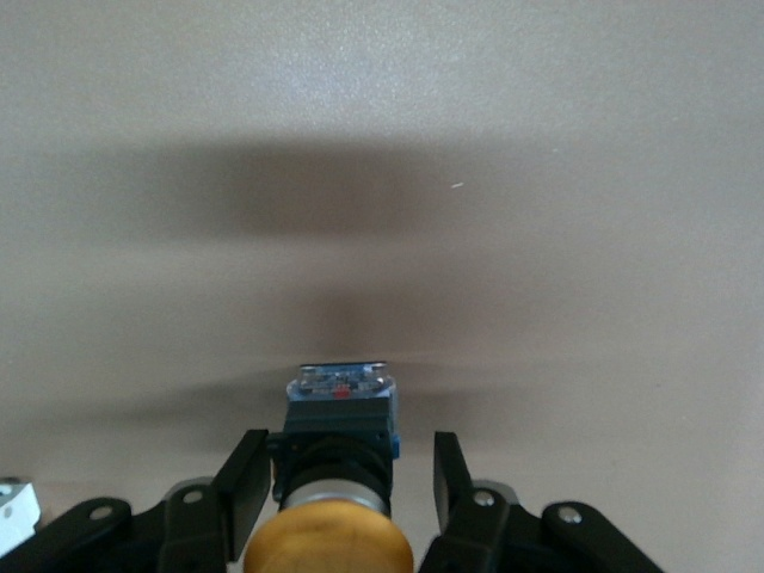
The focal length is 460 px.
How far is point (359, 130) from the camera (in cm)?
14.7
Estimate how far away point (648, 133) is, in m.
0.151
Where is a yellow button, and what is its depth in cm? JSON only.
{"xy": [331, 543], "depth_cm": 9.7}
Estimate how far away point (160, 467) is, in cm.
18.2
